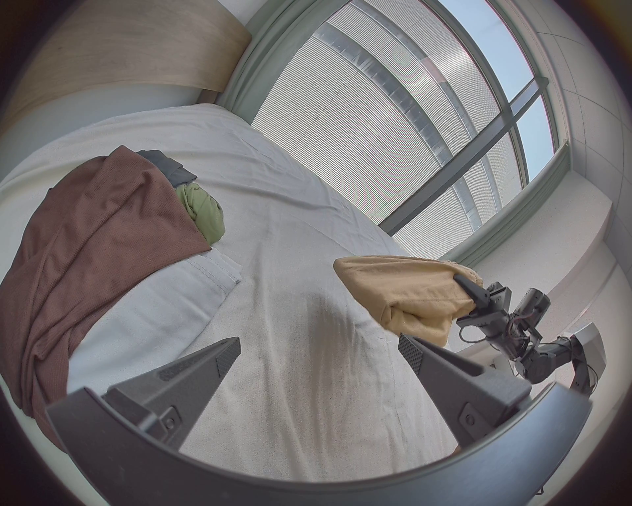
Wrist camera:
**Question:** How much distance separates the camera from the point at (462, 159) (cm)? Return JSON.
**Answer:** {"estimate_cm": 98.8}

**Question:** How much distance separates the camera from the point at (328, 176) (cm)? Return JSON.
**Answer:** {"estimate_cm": 117.7}

**Question:** How much distance separates the camera from the point at (245, 240) (cm)? Return JSON.
**Answer:** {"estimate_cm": 33.8}

**Question:** How much distance separates the camera from the point at (309, 258) (cm)? Return JSON.
**Answer:** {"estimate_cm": 44.3}

**Question:** How much distance separates the camera from the point at (227, 234) (cm)? Return JSON.
**Answer:** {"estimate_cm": 31.6}

**Question:** How much distance separates the camera from the point at (251, 276) (cm)? Return JSON.
**Answer:** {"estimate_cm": 29.8}

